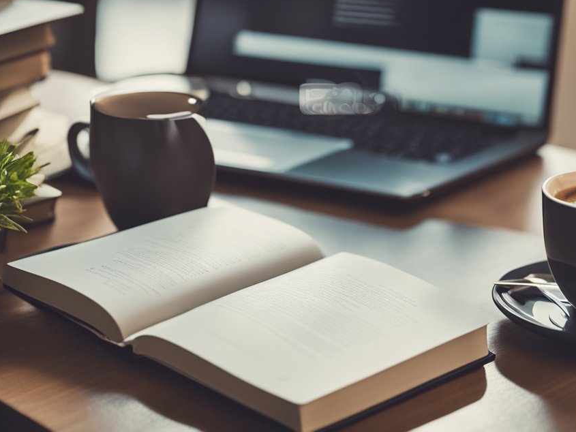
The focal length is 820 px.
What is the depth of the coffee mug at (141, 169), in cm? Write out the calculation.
Edges: (71, 160), (214, 160)
Physical size ≈ 11.8 cm
Size in the image = 214 - 71 = 143 px
Distance = focal length × physical size / size in the image = 820 × 11.8 / 143 = 67.7 cm
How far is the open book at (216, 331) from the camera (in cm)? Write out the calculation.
Edges: (3, 274), (489, 353)
Physical size ≈ 30.7 cm
Size in the image = √((489 - 3)² + (353 - 274)²) = 492 px
Distance = focal length × physical size / size in the image = 820 × 30.7 / 492 = 51.2 cm
